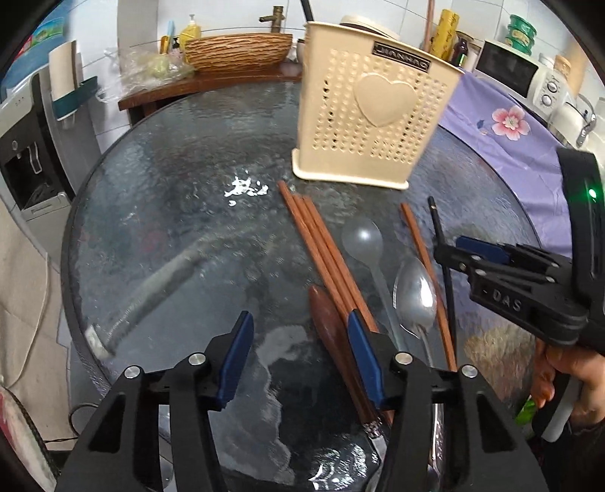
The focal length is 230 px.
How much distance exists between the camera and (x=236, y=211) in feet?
0.647

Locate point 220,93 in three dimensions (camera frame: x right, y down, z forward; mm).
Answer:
(-186, -367, 413)

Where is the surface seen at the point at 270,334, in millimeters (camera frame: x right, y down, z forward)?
(-20, 50, 140)

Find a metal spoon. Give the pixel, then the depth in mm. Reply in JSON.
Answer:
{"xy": [414, 295], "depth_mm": 149}

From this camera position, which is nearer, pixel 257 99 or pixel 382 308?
pixel 382 308

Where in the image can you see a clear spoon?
(363, 238)

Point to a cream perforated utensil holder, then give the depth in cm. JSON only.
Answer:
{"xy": [374, 114], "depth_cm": 17.0}

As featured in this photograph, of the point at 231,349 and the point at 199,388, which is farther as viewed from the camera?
the point at 231,349

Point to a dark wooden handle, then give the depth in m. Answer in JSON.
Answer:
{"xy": [325, 318], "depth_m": 0.137}

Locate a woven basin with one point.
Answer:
[238, 49]

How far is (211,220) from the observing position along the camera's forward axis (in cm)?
18.9

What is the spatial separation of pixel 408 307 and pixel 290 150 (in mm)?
224

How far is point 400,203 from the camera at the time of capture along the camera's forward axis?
0.767 feet

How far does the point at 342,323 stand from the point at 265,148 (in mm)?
229

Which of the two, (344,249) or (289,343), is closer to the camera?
(289,343)

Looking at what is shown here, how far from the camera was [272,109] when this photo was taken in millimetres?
358

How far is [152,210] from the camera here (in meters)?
0.188

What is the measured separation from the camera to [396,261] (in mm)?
187

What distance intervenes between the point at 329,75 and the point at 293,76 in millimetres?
580

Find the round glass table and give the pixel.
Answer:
(170, 227)

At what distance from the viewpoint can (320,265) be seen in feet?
0.541

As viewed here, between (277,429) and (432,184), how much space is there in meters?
0.324

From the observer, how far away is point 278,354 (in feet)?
0.436
